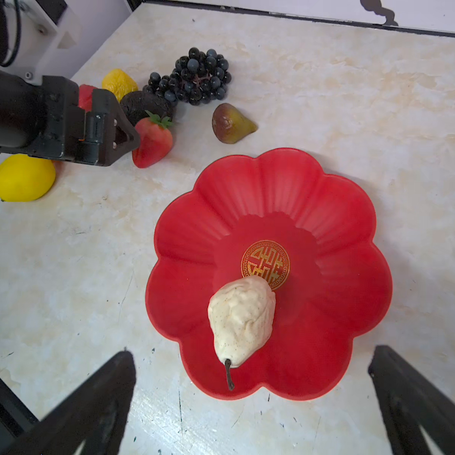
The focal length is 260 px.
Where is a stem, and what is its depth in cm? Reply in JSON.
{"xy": [228, 362], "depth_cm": 21.2}
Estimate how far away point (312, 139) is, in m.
0.379
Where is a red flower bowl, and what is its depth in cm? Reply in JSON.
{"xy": [271, 218], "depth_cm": 33.7}
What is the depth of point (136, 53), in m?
0.550
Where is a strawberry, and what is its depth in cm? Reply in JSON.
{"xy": [152, 127], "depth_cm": 38.1}
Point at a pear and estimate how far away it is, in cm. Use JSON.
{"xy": [233, 125], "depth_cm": 36.7}
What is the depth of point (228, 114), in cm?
36.5
